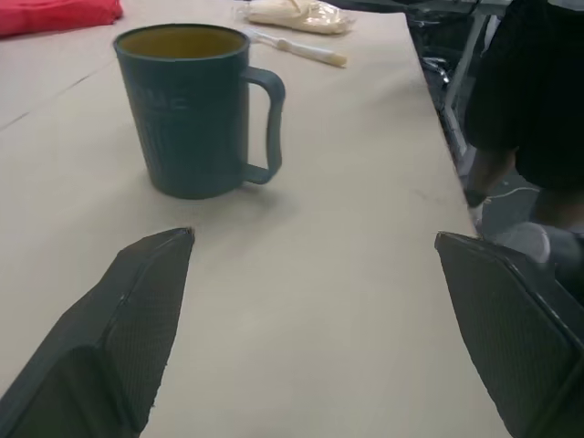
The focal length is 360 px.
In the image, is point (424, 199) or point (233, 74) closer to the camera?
point (233, 74)

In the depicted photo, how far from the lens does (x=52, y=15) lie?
508 millimetres

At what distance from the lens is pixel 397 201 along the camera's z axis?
0.857 feet

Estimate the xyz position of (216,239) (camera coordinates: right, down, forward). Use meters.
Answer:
(-0.045, 0.012, 0.218)

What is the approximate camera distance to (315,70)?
0.460 metres

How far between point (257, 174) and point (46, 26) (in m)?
0.493

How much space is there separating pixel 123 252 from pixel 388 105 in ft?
1.268

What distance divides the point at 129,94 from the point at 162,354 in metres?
0.178

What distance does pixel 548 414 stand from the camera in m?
0.061

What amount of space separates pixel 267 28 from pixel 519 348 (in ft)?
2.102

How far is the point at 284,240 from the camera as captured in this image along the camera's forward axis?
22.1 cm

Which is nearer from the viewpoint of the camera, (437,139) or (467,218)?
(467,218)

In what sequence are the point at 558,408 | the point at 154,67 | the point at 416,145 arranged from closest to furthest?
the point at 558,408 < the point at 154,67 < the point at 416,145

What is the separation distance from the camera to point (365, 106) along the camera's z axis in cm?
39.2

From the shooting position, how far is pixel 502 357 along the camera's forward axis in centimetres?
7.1

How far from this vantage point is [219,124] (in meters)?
0.214

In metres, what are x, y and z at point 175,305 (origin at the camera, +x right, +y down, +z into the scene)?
(-0.028, 0.021, 0.087)

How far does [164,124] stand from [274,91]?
0.066 meters

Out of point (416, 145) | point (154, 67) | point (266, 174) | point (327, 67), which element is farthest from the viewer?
point (327, 67)

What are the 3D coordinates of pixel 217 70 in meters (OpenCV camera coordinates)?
(-0.040, -0.081, 0.194)

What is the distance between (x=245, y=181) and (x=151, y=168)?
0.063 meters

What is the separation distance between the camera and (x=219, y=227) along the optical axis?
0.742 feet

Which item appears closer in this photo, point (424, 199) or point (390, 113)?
point (424, 199)
